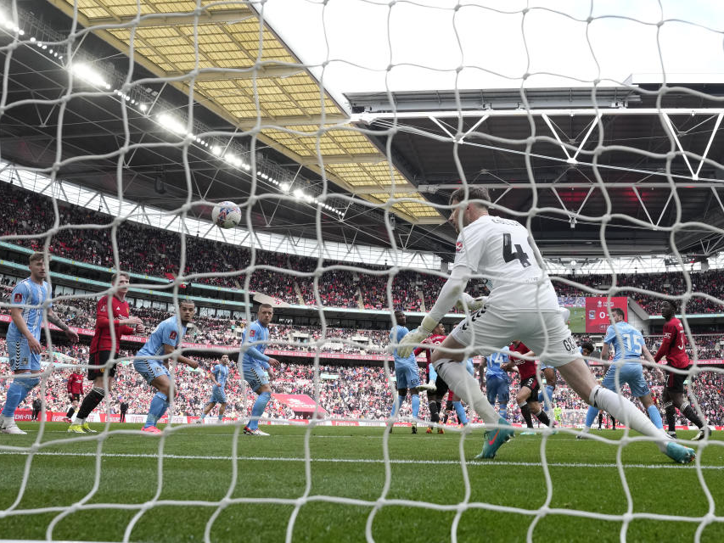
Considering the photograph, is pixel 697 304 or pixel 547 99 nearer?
pixel 547 99

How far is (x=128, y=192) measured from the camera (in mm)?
32246

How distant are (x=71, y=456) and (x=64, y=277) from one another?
102 feet

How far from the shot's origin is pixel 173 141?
2460 cm

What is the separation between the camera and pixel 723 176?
2297cm

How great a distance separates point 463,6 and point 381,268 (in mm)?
37403

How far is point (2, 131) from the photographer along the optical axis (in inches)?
968

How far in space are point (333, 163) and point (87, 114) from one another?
920cm

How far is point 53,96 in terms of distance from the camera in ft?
70.2

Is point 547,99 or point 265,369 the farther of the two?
point 547,99

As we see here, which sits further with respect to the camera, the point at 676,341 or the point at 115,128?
the point at 115,128

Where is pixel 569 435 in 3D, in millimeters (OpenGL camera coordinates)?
(3207, -2543, -9423)

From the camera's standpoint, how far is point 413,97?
18.5 m

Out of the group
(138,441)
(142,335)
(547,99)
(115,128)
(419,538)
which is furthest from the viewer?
(142,335)

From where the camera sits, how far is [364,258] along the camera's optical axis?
4344 centimetres

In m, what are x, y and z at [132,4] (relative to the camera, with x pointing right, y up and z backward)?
(-5.59, 6.52, -15.02)

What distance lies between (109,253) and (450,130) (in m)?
23.1

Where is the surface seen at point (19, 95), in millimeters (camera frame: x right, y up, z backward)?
(-12142, 6253, -21899)

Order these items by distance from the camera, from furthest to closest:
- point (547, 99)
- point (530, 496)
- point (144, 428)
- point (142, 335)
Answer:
point (142, 335) → point (547, 99) → point (144, 428) → point (530, 496)

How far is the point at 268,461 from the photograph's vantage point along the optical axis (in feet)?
14.2

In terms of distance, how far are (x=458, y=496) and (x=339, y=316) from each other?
39193mm

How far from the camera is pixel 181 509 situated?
8.12 feet

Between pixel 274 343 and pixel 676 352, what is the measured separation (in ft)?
23.1
